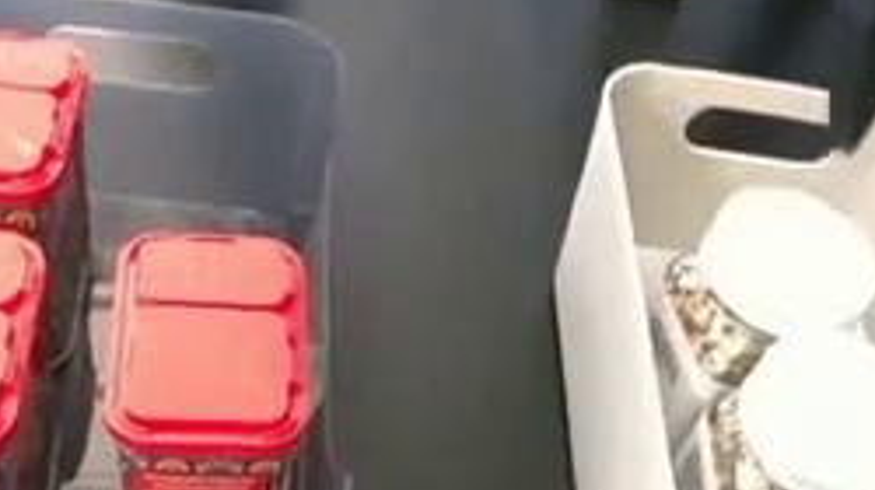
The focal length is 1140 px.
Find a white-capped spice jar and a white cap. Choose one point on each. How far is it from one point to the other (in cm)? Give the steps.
White-capped spice jar: at (778, 278), depth ~ 30.0 cm
White cap: at (831, 404), depth ~ 27.2 cm
Offset across the image ~ 3.3 cm
Depth offset = 30.0 - 27.2 = 2.8 cm
Straight-line distance = sqrt(offset across the image**2 + depth offset**2) = sqrt(3.3**2 + 2.8**2) = 4.3 cm
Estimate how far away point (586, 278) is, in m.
0.385
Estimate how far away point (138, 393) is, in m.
0.265
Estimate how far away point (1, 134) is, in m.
0.309
